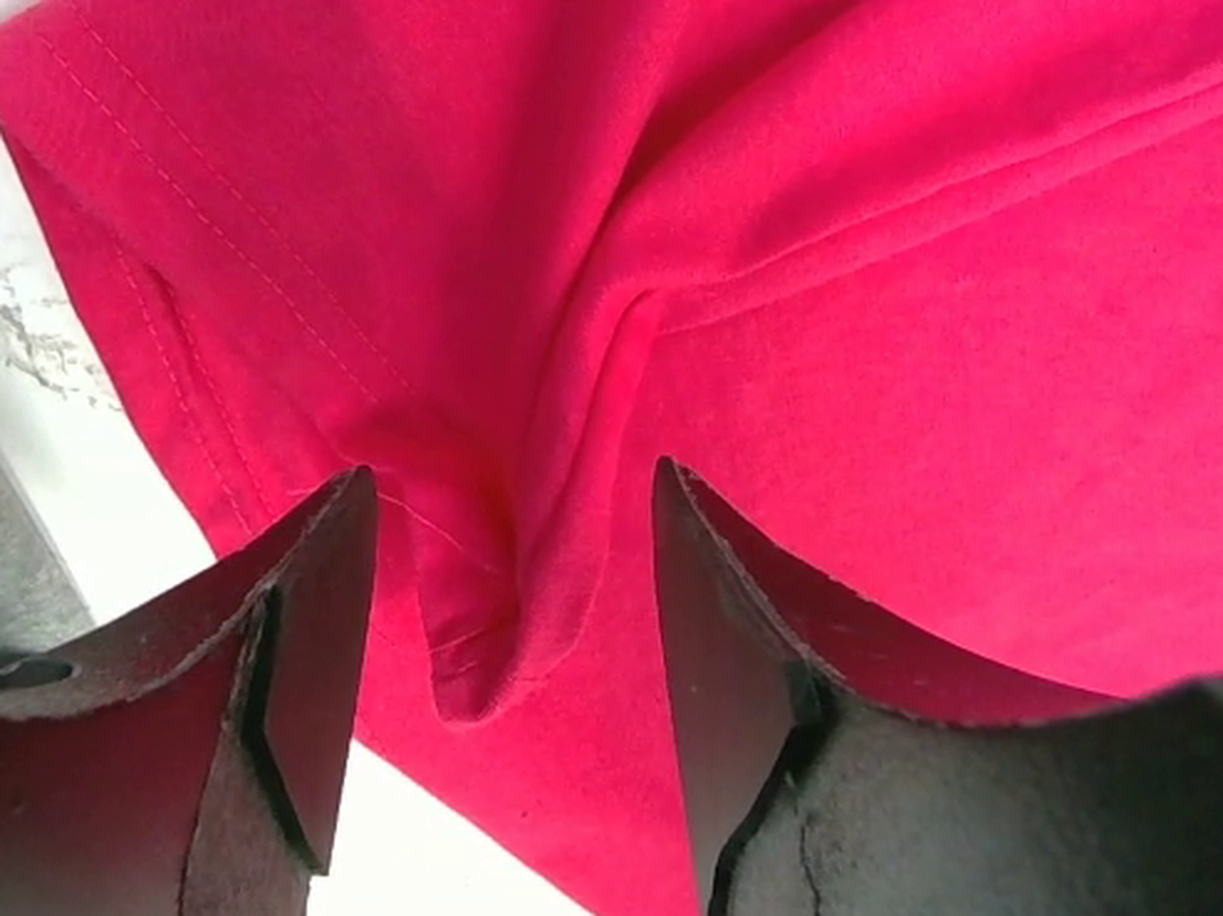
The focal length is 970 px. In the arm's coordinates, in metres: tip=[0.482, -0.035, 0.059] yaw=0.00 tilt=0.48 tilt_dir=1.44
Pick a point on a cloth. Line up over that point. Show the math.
Cloth: at (805, 132)
Spot straight below the gripper: (500, 409)
Error right in the image ≈ 0.051 m
Error up in the image ≈ 0.048 m
Image right, in the arm's axes = (cos(yaw), sin(yaw)) = (cos(0.00), sin(0.00)) = (1.000, 0.000)
Image up, in the arm's axes = (-sin(yaw), cos(yaw)) = (0.000, 1.000)
Move = error right × image right + error up × image up = 0.051 × (1.000, 0.000) + 0.048 × (0.000, 1.000) = (0.051, 0.048) m
Target = tip + move = (0.482, -0.035) + (0.051, 0.048) = (0.533, 0.013) m
Distance to move = √(0.051² + 0.048²) = 0.070 m
Already lined up (within 0.02 m)? 0.070 ≥ 0.02, so no
